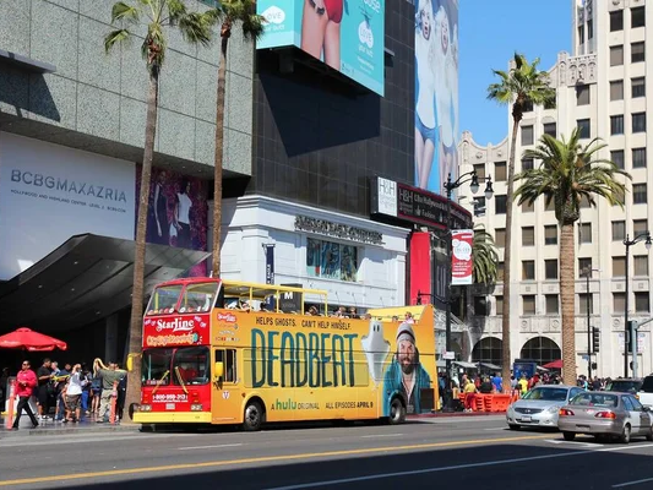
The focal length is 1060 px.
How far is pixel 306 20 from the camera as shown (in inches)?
1925

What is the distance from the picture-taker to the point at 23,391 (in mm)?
28876

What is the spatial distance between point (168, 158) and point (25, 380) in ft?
56.6

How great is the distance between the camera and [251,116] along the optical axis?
48402 mm

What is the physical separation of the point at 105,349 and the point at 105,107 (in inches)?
462

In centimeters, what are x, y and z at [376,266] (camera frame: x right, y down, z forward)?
(273, 116, 5732)

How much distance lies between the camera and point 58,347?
35318mm

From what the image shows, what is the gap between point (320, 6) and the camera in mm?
50222

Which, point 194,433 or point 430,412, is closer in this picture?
point 194,433

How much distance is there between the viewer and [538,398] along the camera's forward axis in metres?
31.4

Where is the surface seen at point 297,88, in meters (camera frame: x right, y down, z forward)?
(-1.42, -7.55, 51.11)

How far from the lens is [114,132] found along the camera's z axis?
40.7m

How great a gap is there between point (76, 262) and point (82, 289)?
9.70 ft

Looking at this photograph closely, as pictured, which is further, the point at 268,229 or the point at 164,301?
the point at 268,229

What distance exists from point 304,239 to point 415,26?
762 inches

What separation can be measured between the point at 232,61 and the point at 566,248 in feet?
61.8

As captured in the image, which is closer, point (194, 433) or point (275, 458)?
point (275, 458)

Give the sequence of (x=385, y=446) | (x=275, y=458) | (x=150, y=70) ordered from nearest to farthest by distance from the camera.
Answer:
(x=275, y=458)
(x=385, y=446)
(x=150, y=70)

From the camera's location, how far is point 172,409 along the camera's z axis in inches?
1134

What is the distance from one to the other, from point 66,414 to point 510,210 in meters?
28.3

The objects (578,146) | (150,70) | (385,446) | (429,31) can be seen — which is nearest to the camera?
(385,446)

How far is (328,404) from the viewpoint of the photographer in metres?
32.6

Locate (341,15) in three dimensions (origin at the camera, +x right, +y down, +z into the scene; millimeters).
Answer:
(722, -11280, 51902)
